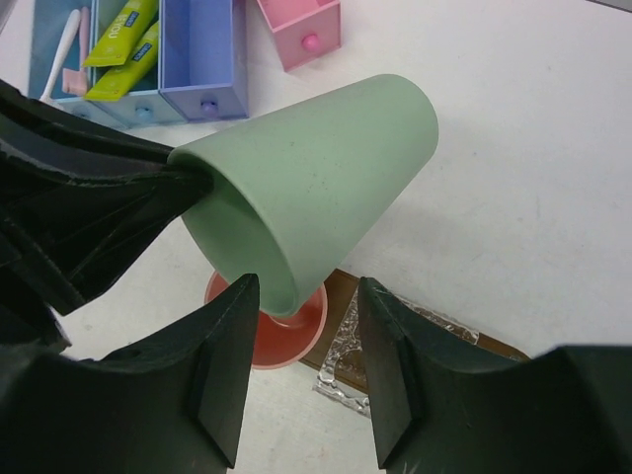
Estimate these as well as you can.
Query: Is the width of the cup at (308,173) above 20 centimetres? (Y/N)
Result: N
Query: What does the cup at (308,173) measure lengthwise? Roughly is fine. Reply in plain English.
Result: A ruler laid along the cup at (308,173) would read about 13 centimetres.
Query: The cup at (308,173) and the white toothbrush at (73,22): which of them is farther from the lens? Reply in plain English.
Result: Of the cup at (308,173) and the white toothbrush at (73,22), the more distant from the viewpoint is the white toothbrush.
